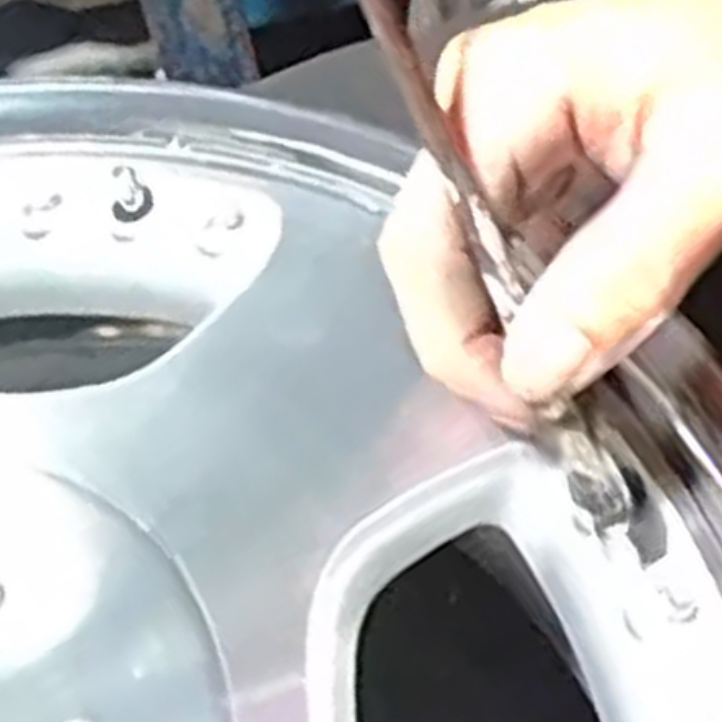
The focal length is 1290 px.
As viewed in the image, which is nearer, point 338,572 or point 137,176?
point 338,572

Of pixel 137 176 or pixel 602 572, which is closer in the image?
pixel 602 572

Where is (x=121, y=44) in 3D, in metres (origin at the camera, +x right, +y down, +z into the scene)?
(-0.150, -0.197, 0.798)

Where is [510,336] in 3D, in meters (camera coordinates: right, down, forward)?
(0.030, -0.005, 0.262)

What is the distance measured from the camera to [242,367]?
14.10 inches

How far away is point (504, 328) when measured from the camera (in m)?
0.264

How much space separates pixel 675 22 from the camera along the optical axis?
0.269 meters

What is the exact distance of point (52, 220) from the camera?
0.407 metres

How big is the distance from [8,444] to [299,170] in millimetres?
118

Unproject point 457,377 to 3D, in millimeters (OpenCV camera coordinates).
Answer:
(20, 3, 266)

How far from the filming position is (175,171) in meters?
0.401

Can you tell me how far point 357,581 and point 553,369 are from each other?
8.7 cm

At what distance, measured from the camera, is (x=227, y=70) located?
0.664m

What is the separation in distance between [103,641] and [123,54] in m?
0.559

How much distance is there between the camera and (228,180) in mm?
396

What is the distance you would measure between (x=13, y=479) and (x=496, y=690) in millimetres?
244

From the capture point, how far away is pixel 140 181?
400mm

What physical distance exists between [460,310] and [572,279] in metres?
0.024

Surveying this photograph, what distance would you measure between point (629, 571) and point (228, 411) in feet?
0.370

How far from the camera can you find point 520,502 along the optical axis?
0.335 m

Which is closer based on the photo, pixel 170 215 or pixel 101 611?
pixel 101 611
